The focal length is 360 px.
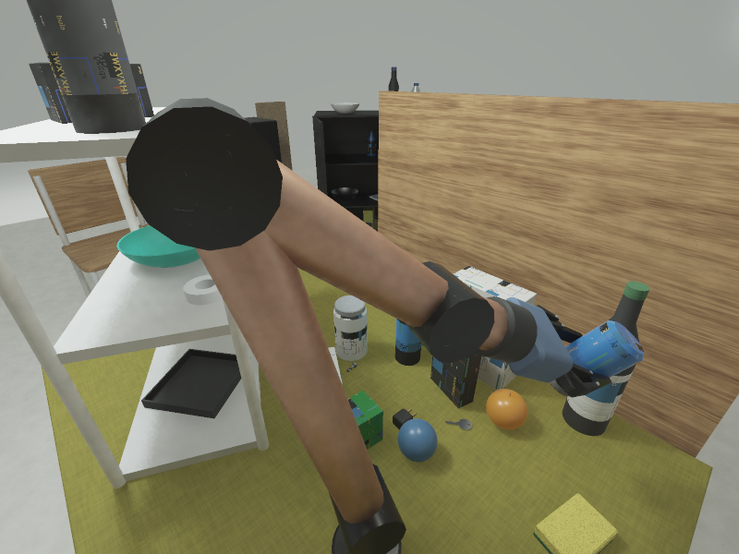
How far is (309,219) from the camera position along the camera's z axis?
23.1 centimetres

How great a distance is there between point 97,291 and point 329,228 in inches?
22.36

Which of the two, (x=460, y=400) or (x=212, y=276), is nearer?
(x=212, y=276)

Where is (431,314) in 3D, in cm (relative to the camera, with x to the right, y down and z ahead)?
(5.6, 3.3, 32.4)

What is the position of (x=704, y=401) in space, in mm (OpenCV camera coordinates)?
(771, 286, 838)

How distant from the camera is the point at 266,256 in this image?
226 millimetres

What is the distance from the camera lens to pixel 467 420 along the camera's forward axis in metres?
0.704

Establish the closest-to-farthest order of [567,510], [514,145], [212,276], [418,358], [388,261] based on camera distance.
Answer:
[212,276] < [388,261] < [567,510] < [418,358] < [514,145]

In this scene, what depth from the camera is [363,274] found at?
269 mm

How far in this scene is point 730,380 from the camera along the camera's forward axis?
79.0 cm

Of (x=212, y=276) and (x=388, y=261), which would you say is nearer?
(x=212, y=276)

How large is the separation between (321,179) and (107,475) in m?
1.624

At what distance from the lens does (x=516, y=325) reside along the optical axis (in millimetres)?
376

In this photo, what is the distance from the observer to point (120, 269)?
67.8 centimetres

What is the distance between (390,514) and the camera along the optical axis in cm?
42.1

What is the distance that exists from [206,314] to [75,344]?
0.539 ft

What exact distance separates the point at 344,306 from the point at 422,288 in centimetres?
51.1

